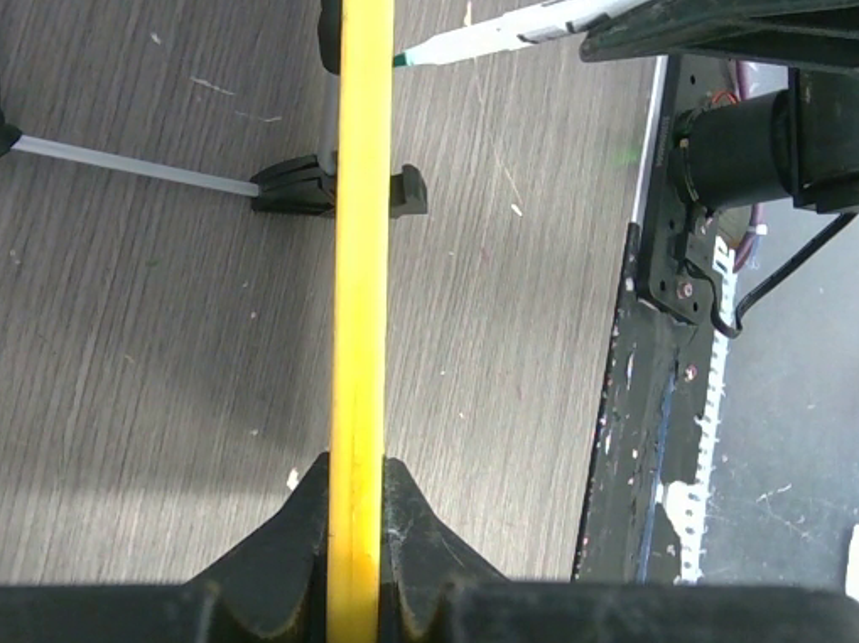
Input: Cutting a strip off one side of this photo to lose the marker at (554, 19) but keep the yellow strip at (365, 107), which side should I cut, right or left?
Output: right
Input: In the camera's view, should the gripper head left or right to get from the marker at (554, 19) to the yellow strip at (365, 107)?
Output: left
